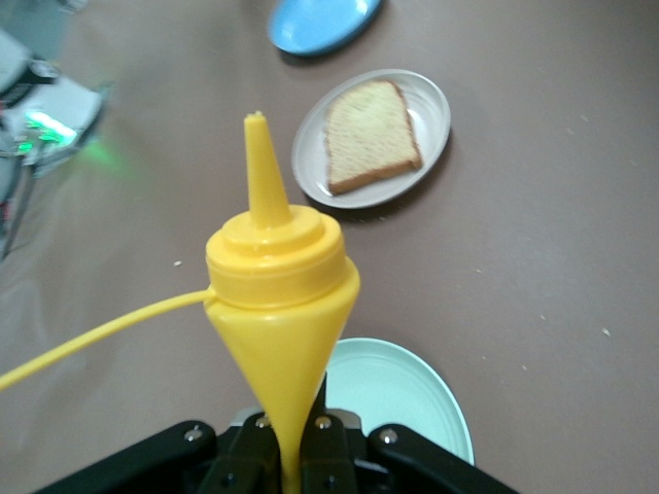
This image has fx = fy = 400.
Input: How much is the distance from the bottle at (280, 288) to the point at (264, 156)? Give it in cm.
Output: Looks like 3.1 cm.
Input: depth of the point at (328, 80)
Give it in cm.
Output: I'd say 59.2 cm.
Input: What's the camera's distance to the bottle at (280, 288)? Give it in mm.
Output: Somewhere near 92 mm.
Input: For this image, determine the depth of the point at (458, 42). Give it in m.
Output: It's 0.513 m away.
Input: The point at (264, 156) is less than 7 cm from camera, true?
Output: nope
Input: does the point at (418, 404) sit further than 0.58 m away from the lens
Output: nope
